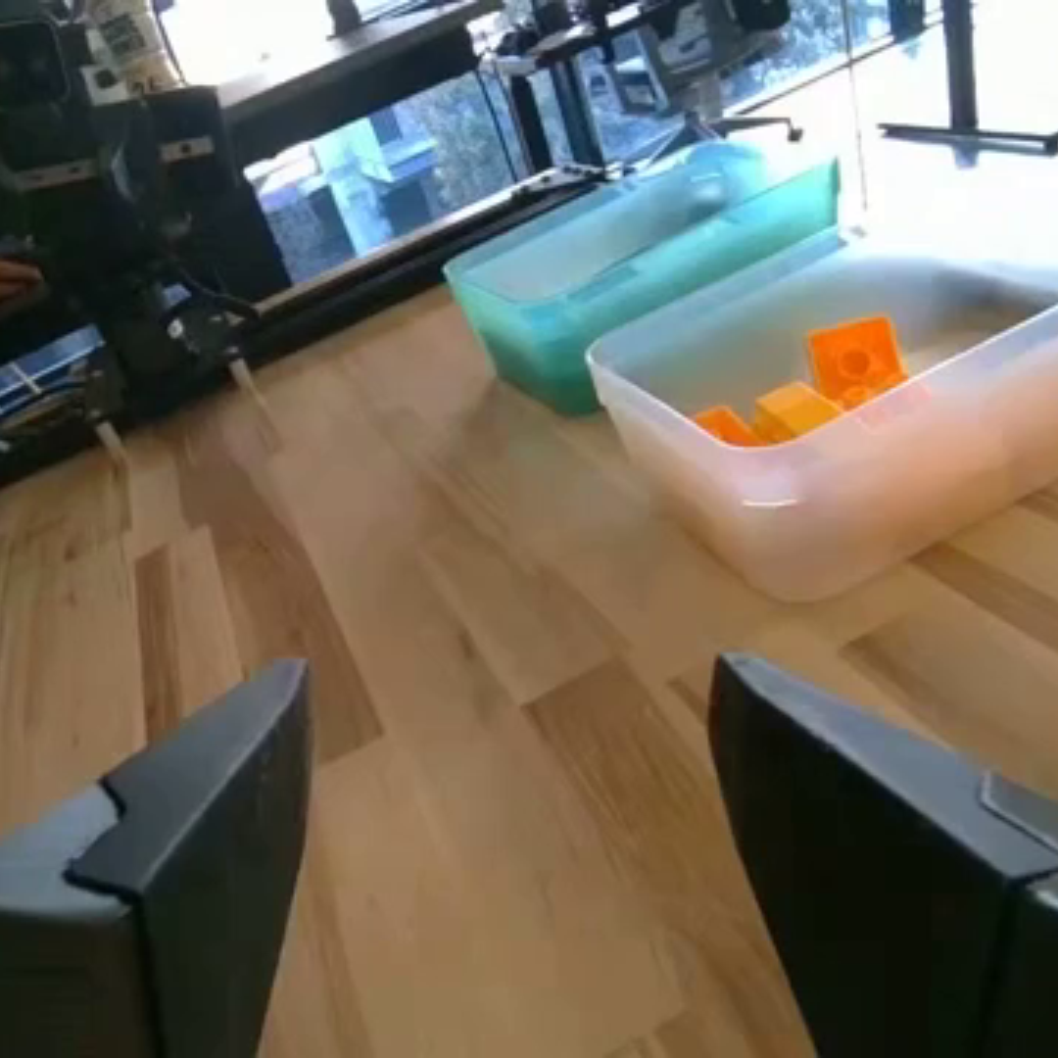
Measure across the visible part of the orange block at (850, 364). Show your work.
True span ≈ 3.2 cm
Edges: (815, 375), (897, 351)
Span in pixels = sqrt((897 - 815)^2 + (375 - 351)^2) = 85 px
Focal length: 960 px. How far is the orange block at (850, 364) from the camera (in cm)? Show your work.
Distance = focal length * true span / span in pixels = 960 * 3.2 / 85 = 36.1 cm
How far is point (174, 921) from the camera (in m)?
0.064
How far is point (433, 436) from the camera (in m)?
0.523
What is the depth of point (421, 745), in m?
0.324
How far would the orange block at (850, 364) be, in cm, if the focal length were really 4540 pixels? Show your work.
Distance = focal length * true span / span in pixels = 4540 * 3.2 / 85 = 170.9 cm
